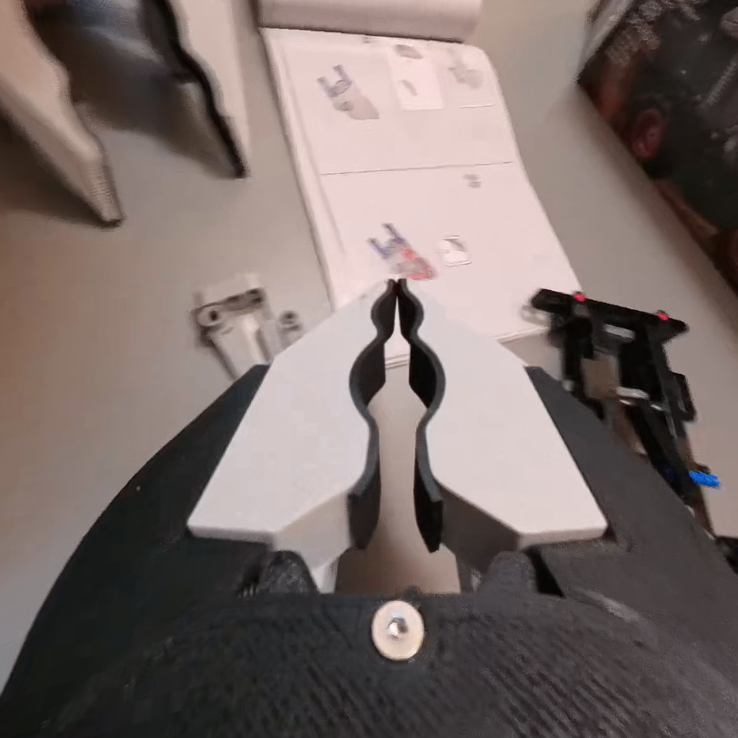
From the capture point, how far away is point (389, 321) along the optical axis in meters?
0.127

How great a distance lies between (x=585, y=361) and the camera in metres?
0.186

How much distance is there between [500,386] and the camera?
89 millimetres

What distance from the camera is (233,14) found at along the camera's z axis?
0.731 feet

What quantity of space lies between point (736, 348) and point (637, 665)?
268 millimetres

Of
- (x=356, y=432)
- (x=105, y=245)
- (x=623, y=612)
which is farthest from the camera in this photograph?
(x=105, y=245)

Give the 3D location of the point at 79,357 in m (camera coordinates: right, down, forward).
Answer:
(-0.100, -0.005, 0.162)

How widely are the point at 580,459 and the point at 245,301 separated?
141 mm

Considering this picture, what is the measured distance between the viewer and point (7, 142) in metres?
0.176

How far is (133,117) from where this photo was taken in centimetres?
19.2

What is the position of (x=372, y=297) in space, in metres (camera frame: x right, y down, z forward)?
(0.001, -0.020, 0.119)

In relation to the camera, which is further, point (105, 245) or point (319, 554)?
point (105, 245)

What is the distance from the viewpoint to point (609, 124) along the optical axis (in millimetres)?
274

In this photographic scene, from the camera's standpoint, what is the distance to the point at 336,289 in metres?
0.191

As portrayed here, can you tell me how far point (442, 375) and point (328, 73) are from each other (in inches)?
8.21

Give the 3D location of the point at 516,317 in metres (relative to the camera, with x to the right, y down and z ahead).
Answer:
(0.073, -0.026, 0.210)

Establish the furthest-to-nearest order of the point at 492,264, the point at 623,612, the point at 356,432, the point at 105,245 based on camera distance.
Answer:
the point at 492,264 → the point at 105,245 → the point at 356,432 → the point at 623,612

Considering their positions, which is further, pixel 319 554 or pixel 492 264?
pixel 492 264

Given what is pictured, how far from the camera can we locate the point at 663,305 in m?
0.237

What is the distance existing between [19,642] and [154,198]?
154mm

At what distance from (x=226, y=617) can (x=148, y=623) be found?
1.1 cm

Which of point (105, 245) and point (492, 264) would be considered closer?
point (105, 245)
